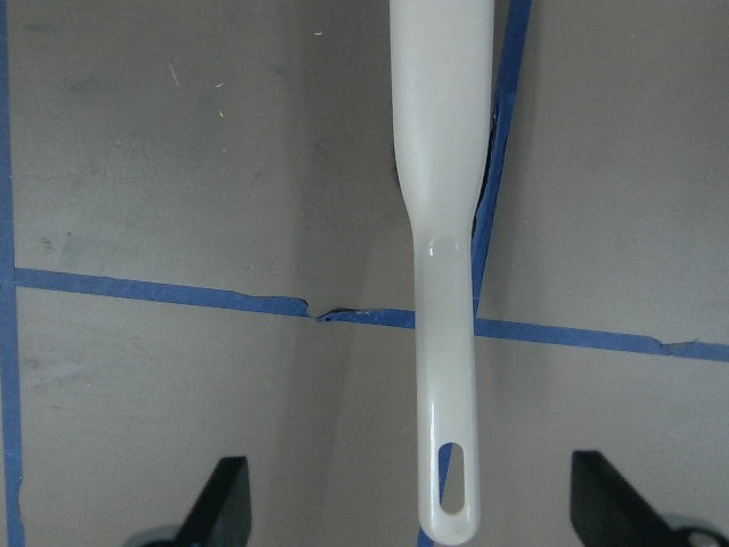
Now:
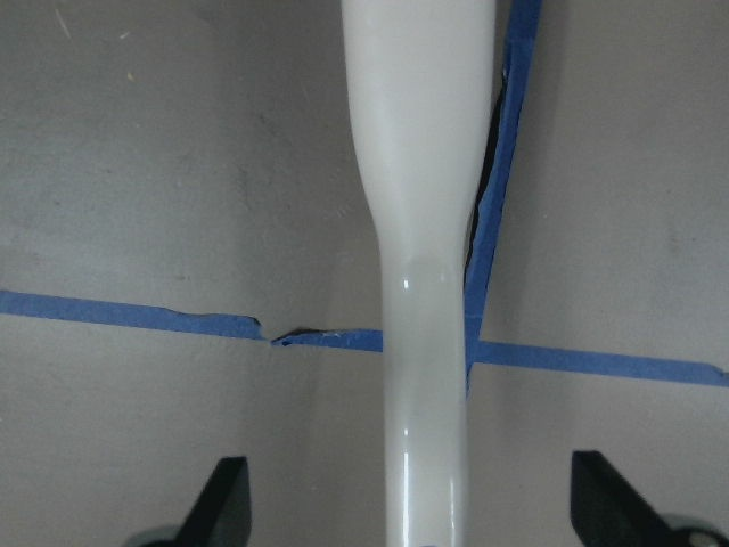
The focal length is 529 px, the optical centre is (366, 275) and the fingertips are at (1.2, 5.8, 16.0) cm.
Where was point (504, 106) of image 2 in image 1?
[494, 140]
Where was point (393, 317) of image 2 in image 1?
[422, 289]
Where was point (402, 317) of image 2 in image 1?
[429, 288]
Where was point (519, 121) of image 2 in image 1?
[505, 151]
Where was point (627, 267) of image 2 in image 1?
[586, 260]
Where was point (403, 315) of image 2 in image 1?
[430, 286]
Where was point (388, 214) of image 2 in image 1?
[418, 205]
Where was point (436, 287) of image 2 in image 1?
[453, 262]
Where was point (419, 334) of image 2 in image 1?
[442, 302]
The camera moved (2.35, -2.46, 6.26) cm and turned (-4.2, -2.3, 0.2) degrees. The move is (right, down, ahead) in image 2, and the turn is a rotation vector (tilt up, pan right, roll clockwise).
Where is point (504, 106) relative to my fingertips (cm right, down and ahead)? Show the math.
Same point in image 1: (494, 140)
Lens distortion: small
Without the rotation = (494, 140) rotated by (4.2, 2.3, -0.2) degrees = (519, 96)
Disparity in x = 519 - 504 = 15 px
Pixels from centre = 519 - 366 = 153 px
Depth = (focal length * move right - pixels from centre * move ahead) / disparity = (529 * 2.35 - 153 * 6.26) / 15 = (1243.15 - 957.78) / 15 = 285.37 / 15 = 19.0 cm
Right of the camera = (x - centre x) * depth / focal length = (504 - 366) * 19.0 / 529 = 5.0 cm
Down from the camera = (y - centre y) * depth / focal length = (106 - 275) * 19.0 / 529 = -6.1 cm
Offset = (right, down, depth) - fingertips = (5.0, -6.1, 19.0) - (1.2, 5.8, 16.0) = (3.8, -11.9, 3.0) cm
Is that point where the fingertips would close? no
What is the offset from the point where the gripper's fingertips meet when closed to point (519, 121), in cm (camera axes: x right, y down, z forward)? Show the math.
Same point in image 1: (505, 151)
Lens distortion: small
Without the rotation = (505, 151) rotated by (4.2, 2.3, -0.2) degrees = (531, 107)
Disparity in y = 107 - 121 = -14 px
Pixels from centre = 107 - 275 = -168 px
Depth = (focal length * move down - pixels from centre * move ahead) / disparity = (529 * (-2.46) - (-168) * 6.26) / (-14) = (-1301.34 - (-1051.68)) / (-14) = -249.66 / (-14) = 17.8 cm
Right of the camera = (x - centre x) * depth / focal length = (519 - 366) * 17.8 / 529 = 5.1 cm
Down from the camera = (y - centre y) * depth / focal length = (121 - 275) * 17.8 / 529 = -5.2 cm
Offset = (right, down, depth) - fingertips = (5.1, -5.2, 17.8) - (1.2, 5.8, 16.0) = (3.9, -11.0, 1.8) cm
Is that point where the fingertips would close? no
